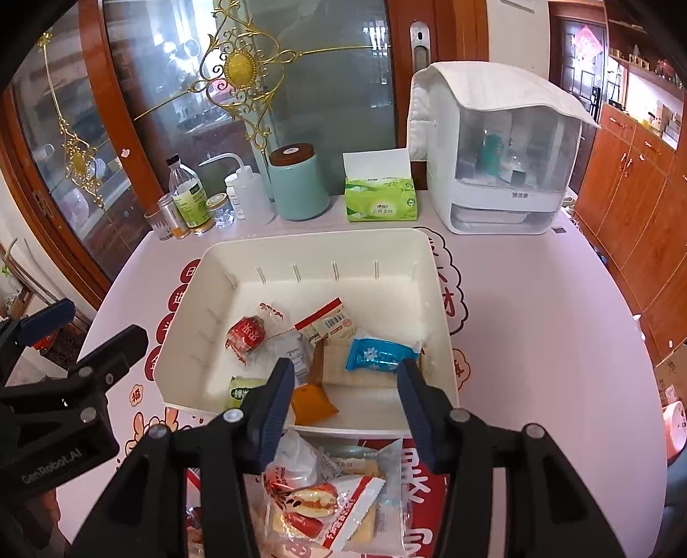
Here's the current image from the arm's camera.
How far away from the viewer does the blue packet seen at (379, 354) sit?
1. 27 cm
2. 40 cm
1
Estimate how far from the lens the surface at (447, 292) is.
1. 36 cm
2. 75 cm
1
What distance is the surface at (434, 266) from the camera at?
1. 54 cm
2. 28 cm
2
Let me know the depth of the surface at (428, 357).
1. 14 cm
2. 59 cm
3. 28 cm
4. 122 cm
3
